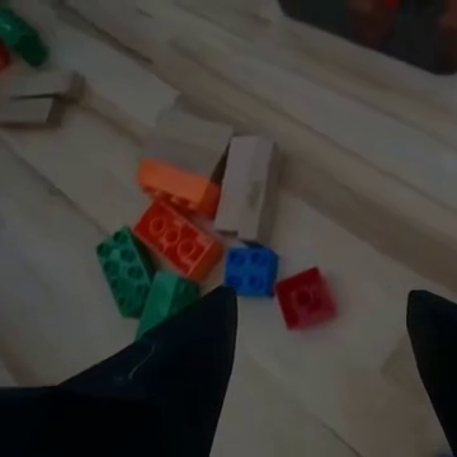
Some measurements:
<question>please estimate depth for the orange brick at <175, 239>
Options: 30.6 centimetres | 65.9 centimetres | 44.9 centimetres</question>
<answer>30.6 centimetres</answer>
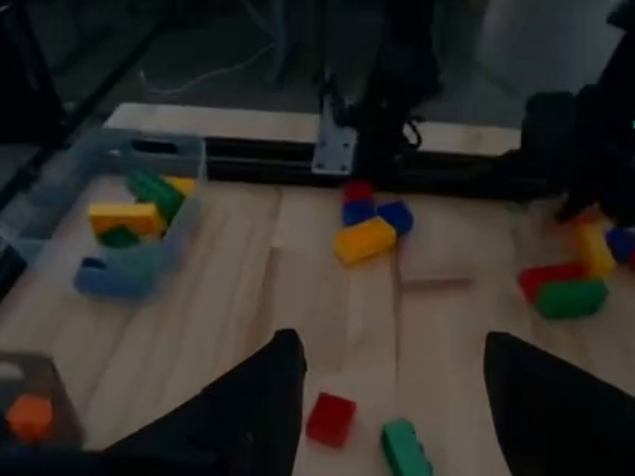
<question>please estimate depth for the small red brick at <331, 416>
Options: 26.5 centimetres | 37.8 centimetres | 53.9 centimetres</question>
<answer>37.8 centimetres</answer>
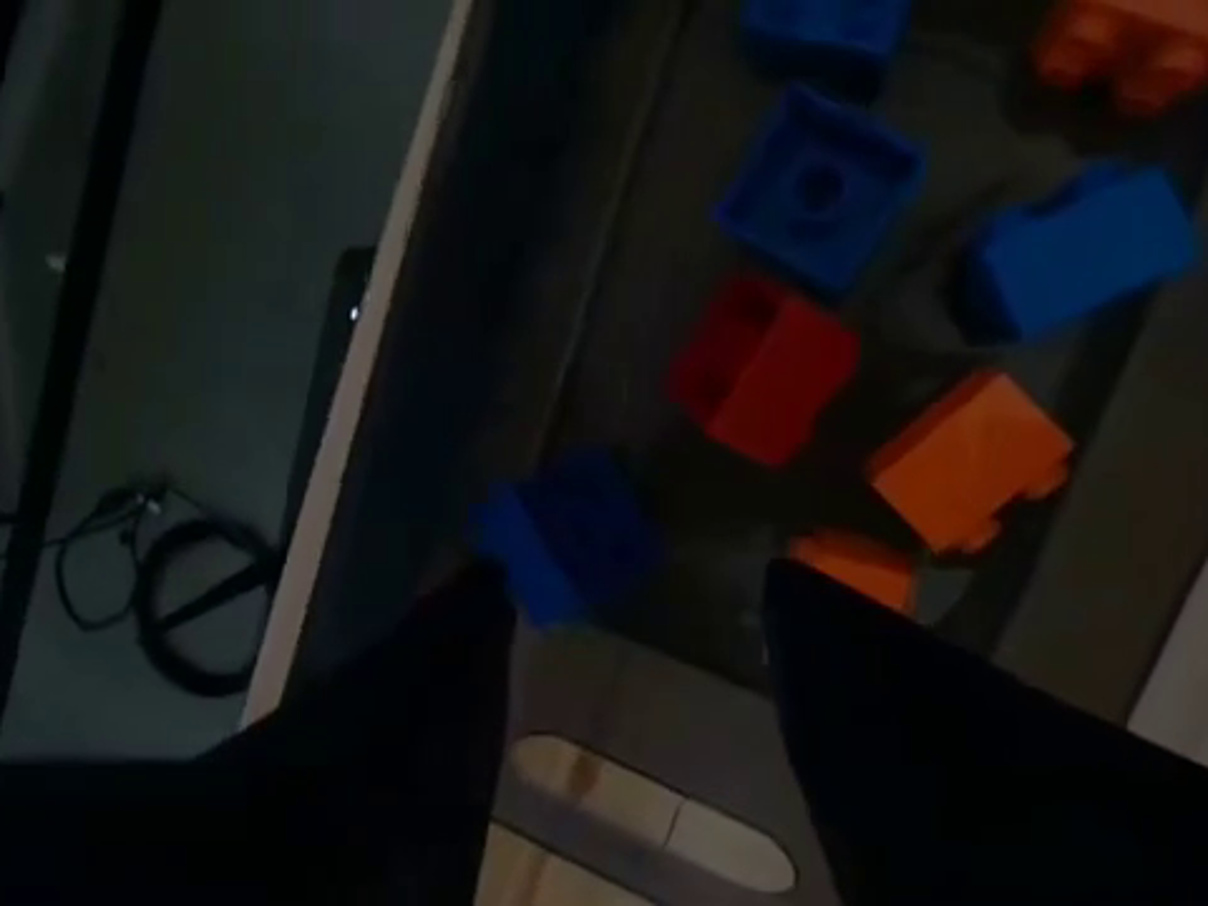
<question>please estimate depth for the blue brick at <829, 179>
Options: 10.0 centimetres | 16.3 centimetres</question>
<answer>16.3 centimetres</answer>
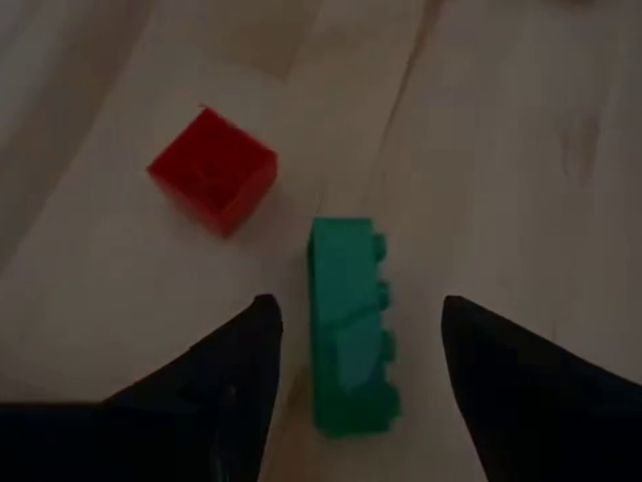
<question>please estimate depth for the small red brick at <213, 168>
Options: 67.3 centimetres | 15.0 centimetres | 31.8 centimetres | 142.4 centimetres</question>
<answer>15.0 centimetres</answer>
